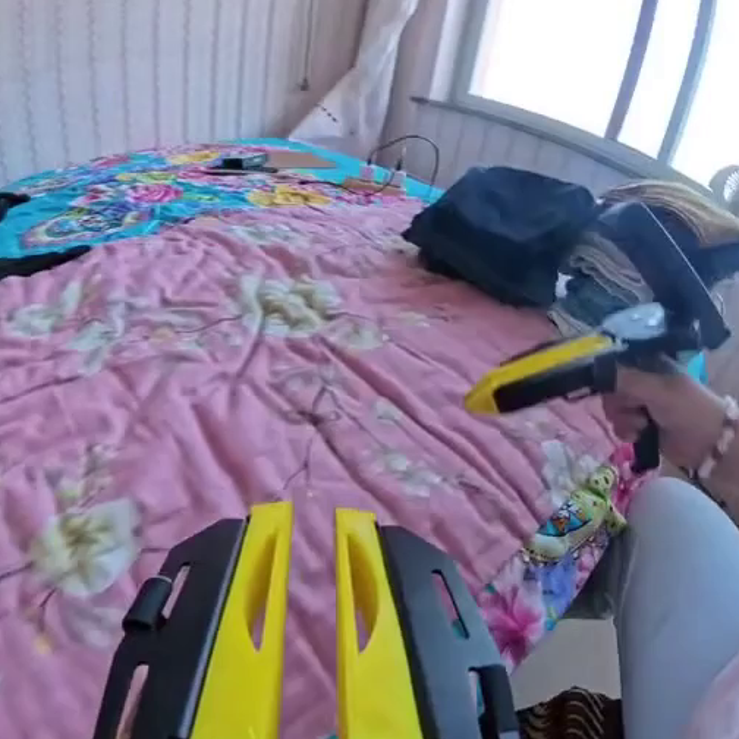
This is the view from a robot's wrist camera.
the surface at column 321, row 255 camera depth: 84.3 cm
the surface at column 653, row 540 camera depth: 43.2 cm
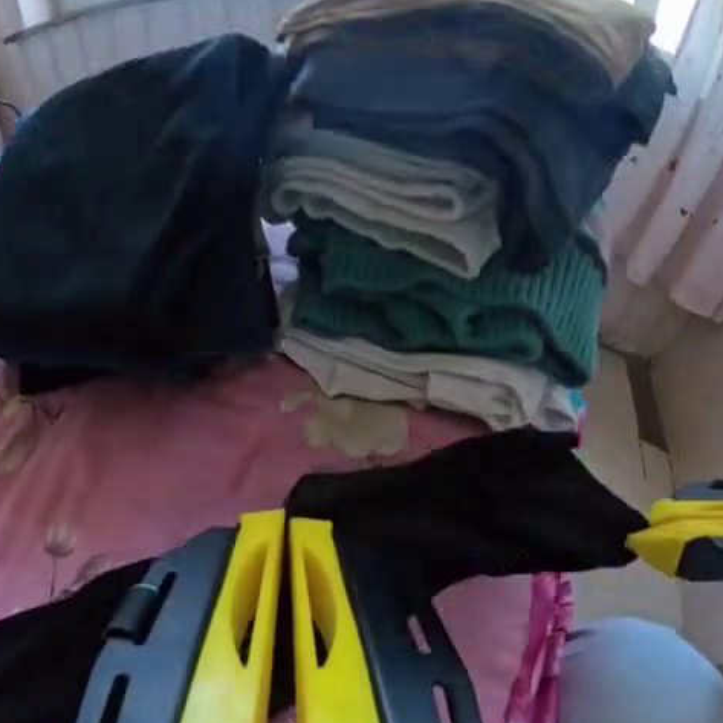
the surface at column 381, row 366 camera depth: 40.6 cm
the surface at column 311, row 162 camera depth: 38.7 cm
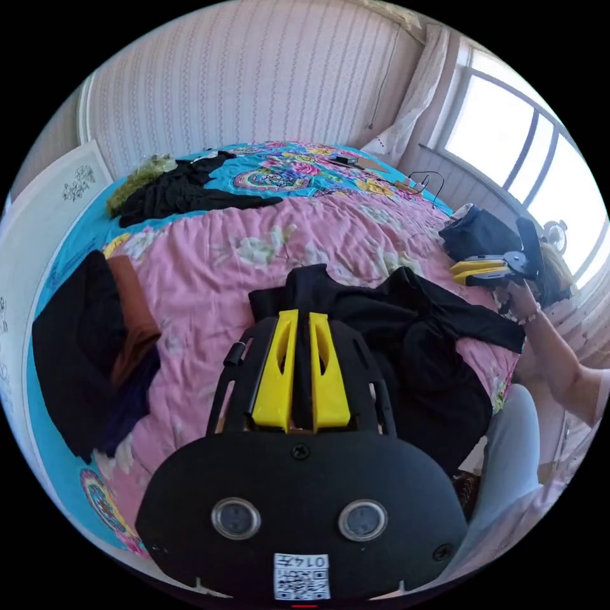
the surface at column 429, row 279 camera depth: 48.7 cm
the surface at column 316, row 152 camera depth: 109.3 cm
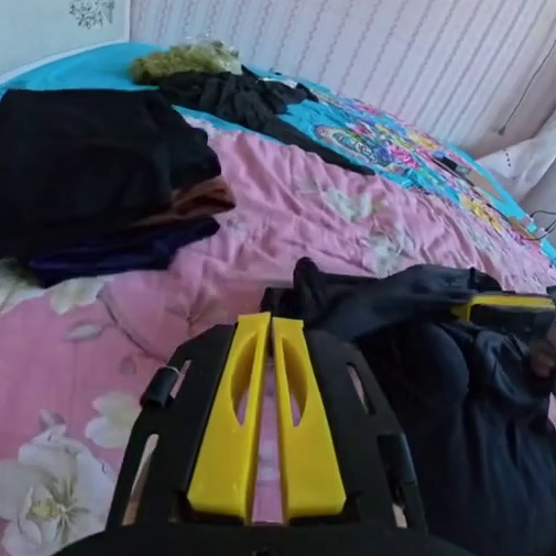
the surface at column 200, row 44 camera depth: 115.6 cm
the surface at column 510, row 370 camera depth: 43.1 cm
